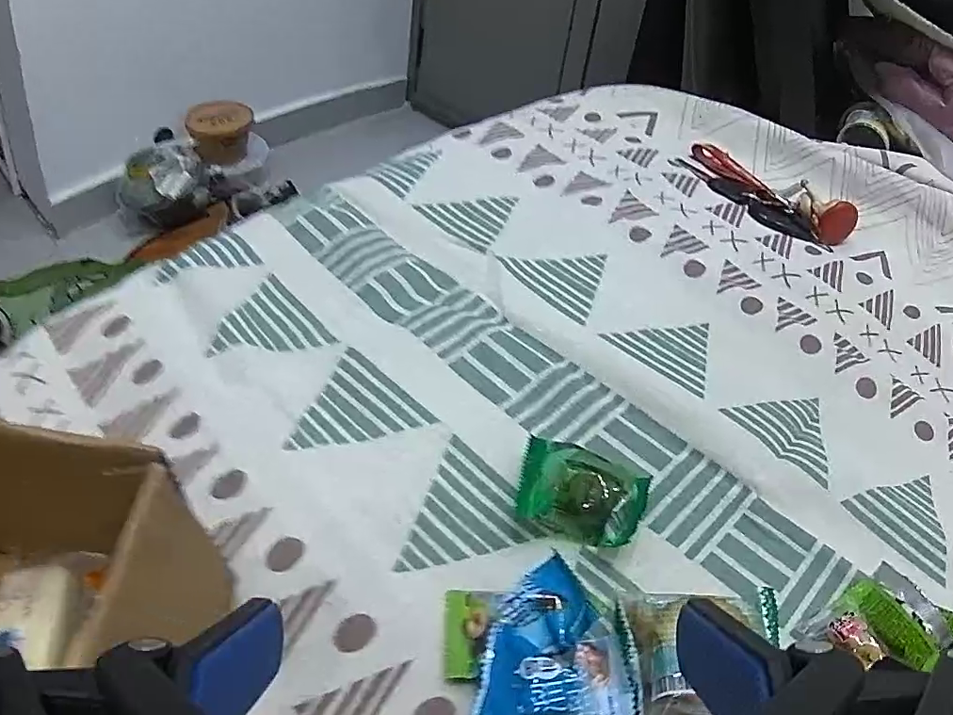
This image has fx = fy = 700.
**distance camera the dark green packet at pixel x=580, y=495**
about 29.7 cm

**distance camera the blue snack bag at pixel x=554, y=669**
about 24.0 cm

**Quick check: width of the dark green packet at pixel x=580, y=495?**
about 3.8 cm

**How long is the dark green packet at pixel x=580, y=495 physically?**
about 5.6 cm

